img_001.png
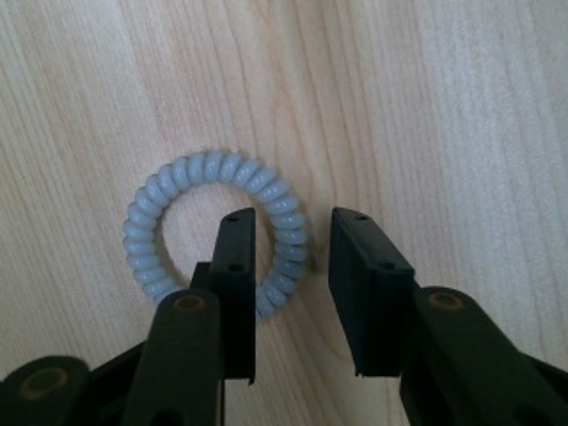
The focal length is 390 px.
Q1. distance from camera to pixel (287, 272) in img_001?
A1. 11.2 centimeters

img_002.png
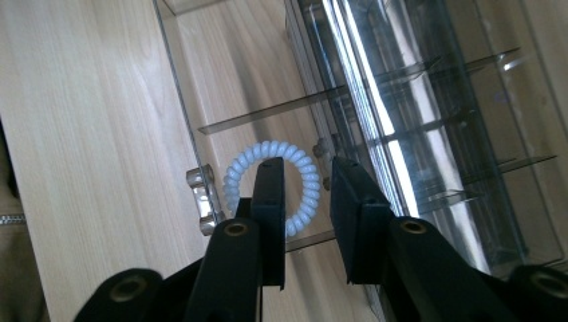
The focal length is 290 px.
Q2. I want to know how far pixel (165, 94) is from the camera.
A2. 23.6 centimeters

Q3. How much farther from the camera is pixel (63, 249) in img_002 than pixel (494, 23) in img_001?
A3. 12.7 centimeters

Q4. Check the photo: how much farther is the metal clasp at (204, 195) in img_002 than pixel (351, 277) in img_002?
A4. 7.1 centimeters

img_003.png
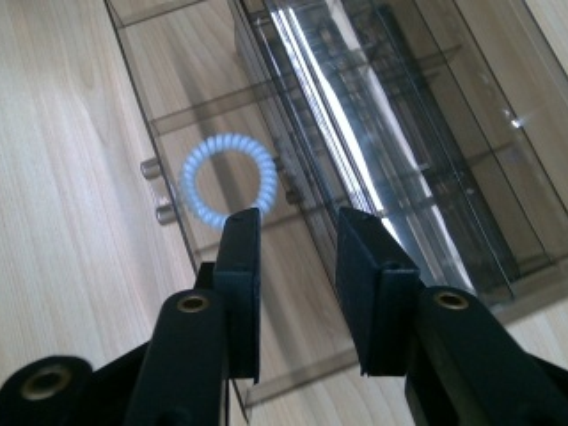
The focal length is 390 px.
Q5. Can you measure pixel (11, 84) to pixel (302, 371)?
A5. 30.1 centimeters

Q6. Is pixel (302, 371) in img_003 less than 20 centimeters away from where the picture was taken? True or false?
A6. false

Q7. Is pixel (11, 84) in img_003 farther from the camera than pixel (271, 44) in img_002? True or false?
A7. true

